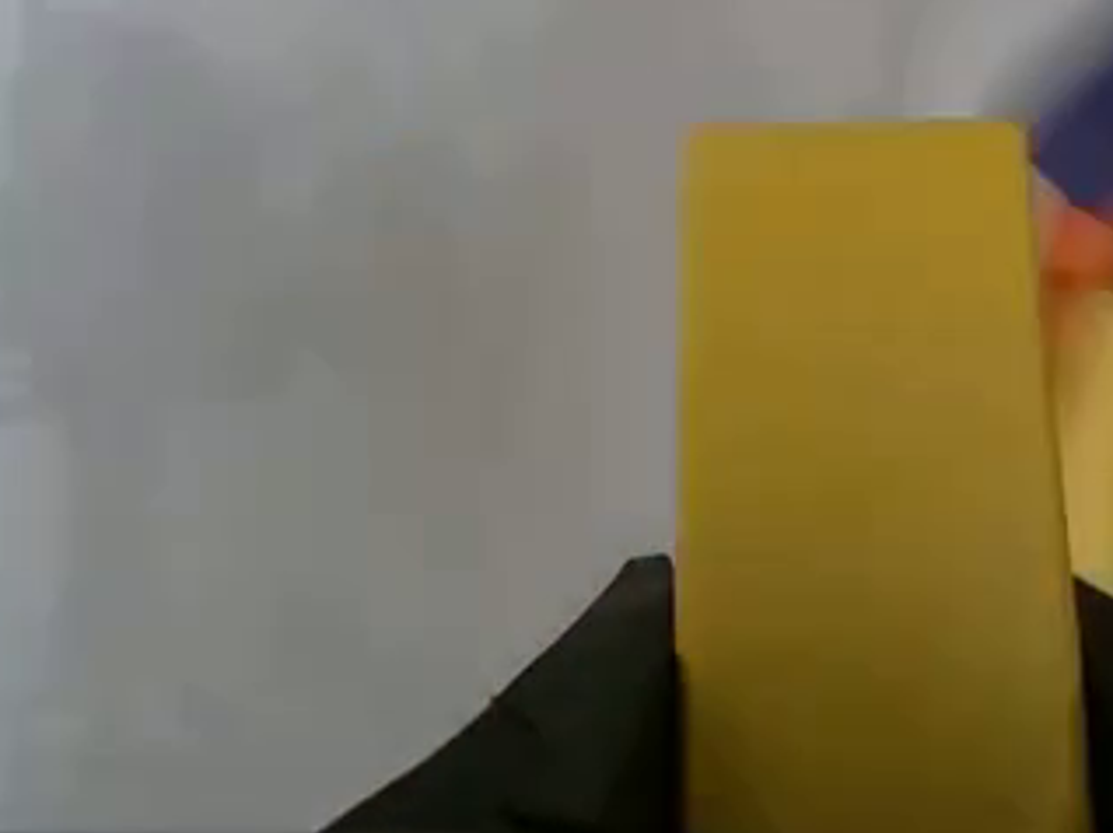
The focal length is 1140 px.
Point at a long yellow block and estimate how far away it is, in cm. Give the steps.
Location: (862, 488)
Edges: (680, 509), (1061, 489)
Apparent size = sqrt((1061 - 680)**2 + (509 - 489)**2) = 382 px
Real size ~ 2.9 cm
Depth = focal length * real size / apparent size = 1140 * 2.9 / 382 = 8.7 cm
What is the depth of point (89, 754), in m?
0.21
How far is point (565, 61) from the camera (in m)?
0.22
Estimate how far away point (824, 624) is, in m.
0.08
